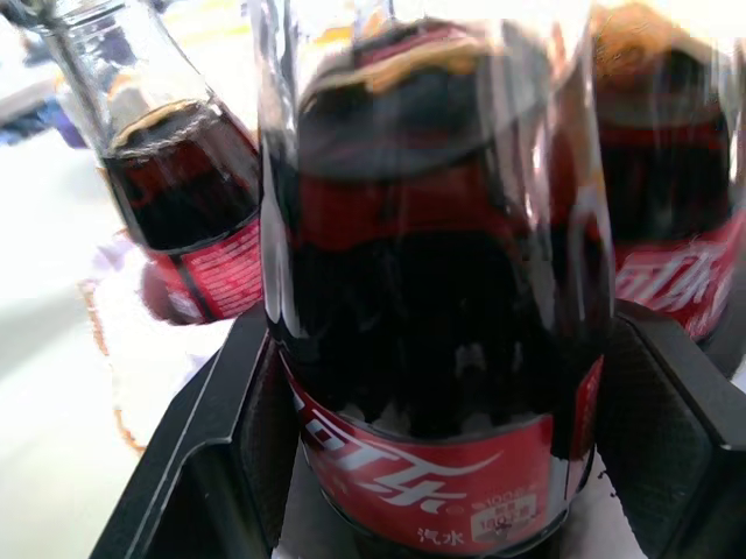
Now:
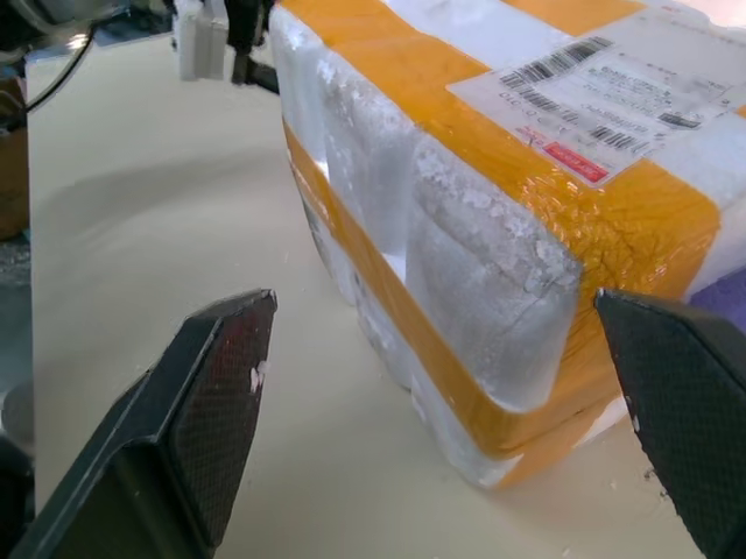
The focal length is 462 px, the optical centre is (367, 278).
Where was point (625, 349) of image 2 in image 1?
on the gripper
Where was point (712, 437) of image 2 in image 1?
on the gripper
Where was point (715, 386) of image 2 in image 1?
on the gripper
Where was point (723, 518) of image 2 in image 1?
on the gripper
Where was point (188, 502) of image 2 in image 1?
on the gripper
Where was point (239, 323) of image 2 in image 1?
on the gripper
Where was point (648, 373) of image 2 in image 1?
on the gripper
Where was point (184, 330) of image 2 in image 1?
on the gripper
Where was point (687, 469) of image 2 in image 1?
on the gripper
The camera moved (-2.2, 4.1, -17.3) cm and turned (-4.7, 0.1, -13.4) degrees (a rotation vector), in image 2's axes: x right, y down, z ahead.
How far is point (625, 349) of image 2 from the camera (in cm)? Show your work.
In image 1: it moves with the camera, so can't triangulate
Depth by eye ≈ 9.0 cm
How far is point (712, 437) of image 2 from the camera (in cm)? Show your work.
In image 1: it moves with the camera, so can't triangulate
Depth by eye ≈ 6.6 cm
